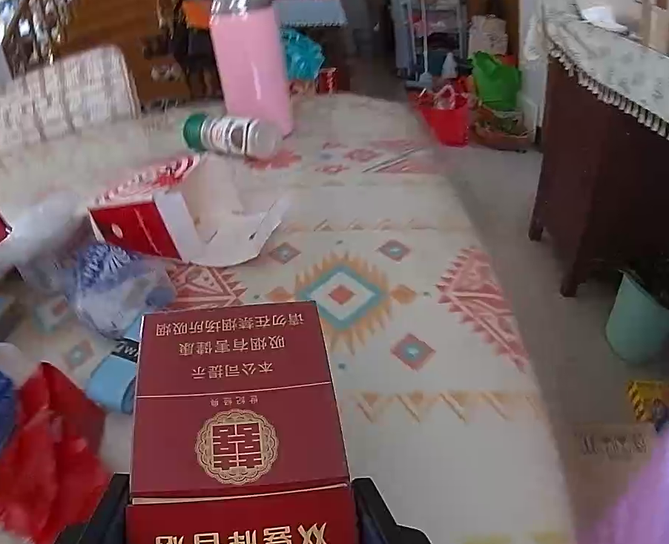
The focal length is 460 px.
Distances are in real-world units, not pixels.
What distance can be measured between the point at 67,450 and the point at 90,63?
2.379 ft

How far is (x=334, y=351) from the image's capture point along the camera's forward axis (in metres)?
0.229

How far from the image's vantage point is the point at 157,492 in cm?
9.2

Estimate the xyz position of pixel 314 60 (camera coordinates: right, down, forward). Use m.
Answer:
(-0.059, -1.183, 2.352)

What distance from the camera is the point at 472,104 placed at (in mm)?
2604

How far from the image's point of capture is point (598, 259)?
135.6 centimetres

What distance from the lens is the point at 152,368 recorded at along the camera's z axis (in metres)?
0.117

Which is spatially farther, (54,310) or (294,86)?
(294,86)

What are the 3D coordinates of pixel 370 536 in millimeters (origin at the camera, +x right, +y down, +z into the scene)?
(10, 57, 88)

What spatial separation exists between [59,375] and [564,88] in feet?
5.134

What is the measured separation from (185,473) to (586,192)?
1478 mm

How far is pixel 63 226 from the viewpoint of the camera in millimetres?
250

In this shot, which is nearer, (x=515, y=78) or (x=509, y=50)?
(x=515, y=78)

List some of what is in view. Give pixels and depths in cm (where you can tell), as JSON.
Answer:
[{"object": "green-capped bottle", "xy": [234, 133], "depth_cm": 41.7}, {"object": "dark red cigarette pack", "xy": [241, 449], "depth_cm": 10.3}, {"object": "green bin", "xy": [641, 315]}, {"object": "upright pink flask", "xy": [252, 63], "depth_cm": 42.0}]

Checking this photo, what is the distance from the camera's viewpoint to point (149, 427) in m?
0.104

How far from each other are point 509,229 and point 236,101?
5.160 ft

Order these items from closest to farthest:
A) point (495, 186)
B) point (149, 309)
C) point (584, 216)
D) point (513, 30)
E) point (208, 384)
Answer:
point (208, 384)
point (149, 309)
point (584, 216)
point (495, 186)
point (513, 30)

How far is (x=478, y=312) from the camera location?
25.2 cm
